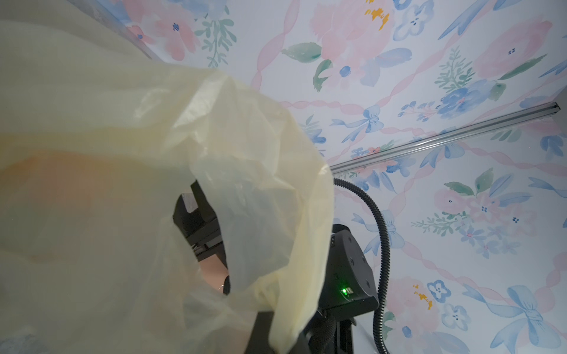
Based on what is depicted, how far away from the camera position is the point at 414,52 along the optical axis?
47.7 centimetres

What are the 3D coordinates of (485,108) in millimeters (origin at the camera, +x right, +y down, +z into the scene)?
(711, -232, 681)

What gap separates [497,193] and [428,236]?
26.3 centimetres

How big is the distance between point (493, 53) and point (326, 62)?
1.410ft

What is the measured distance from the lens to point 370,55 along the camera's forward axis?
0.472m

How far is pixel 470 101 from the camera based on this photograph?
64.4 centimetres

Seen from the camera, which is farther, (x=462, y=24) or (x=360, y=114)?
(x=360, y=114)

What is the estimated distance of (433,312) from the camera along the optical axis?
666mm

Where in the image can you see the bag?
(122,152)

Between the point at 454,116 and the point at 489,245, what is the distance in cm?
42.7

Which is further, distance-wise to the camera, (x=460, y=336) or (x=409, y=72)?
(x=460, y=336)

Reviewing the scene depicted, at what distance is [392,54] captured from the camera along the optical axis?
47.7cm

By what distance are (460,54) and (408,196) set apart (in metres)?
0.484

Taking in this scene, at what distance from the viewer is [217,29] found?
383mm

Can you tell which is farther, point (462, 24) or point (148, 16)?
point (462, 24)

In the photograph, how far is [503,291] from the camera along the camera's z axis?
61.2 cm

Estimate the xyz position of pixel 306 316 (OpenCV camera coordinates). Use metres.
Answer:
(0.010, 0.048, 0.075)

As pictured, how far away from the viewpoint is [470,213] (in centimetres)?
70.8
